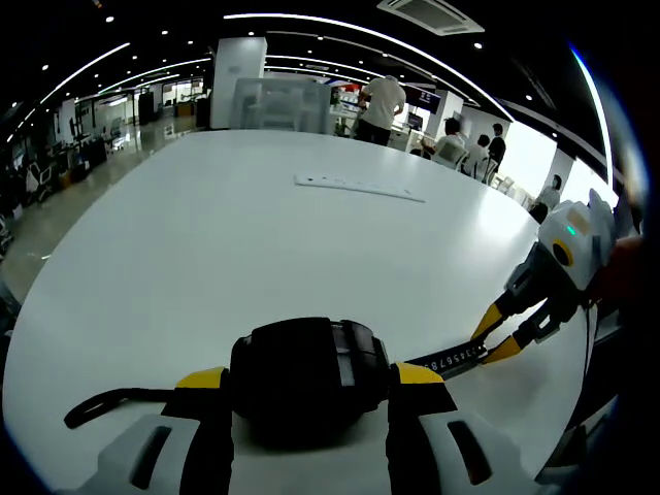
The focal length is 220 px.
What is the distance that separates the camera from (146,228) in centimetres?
23.7

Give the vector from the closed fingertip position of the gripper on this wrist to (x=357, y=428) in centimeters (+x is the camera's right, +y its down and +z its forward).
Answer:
(2.5, 6.2, 0.7)

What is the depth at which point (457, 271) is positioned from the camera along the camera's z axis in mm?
280

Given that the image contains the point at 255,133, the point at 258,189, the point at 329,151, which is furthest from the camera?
the point at 255,133

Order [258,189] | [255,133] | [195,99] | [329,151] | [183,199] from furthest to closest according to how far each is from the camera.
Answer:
[195,99] > [255,133] > [329,151] > [258,189] > [183,199]

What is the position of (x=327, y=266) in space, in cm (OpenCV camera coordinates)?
(1.0, 0.6, 24.2)

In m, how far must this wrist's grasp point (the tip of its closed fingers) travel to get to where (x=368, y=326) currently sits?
0.088

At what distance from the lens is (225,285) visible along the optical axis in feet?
0.653

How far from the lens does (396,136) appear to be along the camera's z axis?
3258 millimetres

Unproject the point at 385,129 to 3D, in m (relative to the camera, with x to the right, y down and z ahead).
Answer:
(0.894, -1.750, 2.441)

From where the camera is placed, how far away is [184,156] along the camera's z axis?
0.460m

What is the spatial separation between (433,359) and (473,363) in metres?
0.060

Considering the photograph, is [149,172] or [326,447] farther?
[149,172]

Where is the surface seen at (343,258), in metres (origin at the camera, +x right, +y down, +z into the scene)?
(0.030, -0.003, 0.257)

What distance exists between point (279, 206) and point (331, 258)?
12.6 cm

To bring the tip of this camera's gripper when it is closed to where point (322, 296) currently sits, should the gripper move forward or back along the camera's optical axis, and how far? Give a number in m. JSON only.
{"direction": "forward", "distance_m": 0.094}

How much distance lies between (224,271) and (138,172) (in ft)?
1.452

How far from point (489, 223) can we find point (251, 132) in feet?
2.878

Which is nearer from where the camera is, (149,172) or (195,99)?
(149,172)

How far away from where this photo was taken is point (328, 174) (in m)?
0.456

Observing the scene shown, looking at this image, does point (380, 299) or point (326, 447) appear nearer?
point (326, 447)

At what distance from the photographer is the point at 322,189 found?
1.283 feet

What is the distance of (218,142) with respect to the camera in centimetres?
57.3

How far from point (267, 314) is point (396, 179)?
0.502 metres

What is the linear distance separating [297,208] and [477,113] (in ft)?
22.673

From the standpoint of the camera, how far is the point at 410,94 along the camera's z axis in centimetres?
286.0

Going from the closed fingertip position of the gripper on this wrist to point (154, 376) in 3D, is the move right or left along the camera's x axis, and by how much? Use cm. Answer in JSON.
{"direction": "left", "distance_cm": 13.1}
